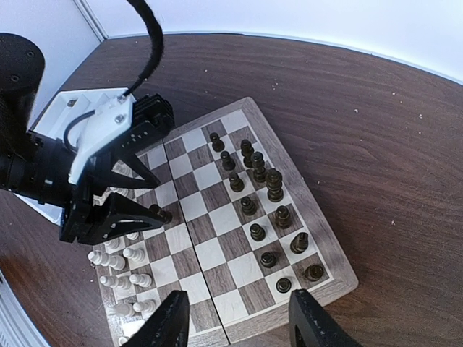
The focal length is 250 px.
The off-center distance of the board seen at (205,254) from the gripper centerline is 3.4 cm to the left.
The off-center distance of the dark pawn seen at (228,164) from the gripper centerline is 1.0 cm to the left.
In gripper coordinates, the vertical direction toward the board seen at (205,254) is down.
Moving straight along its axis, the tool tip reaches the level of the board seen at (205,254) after 13.5 cm.
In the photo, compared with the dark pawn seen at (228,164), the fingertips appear lower.
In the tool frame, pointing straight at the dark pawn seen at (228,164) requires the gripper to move down.
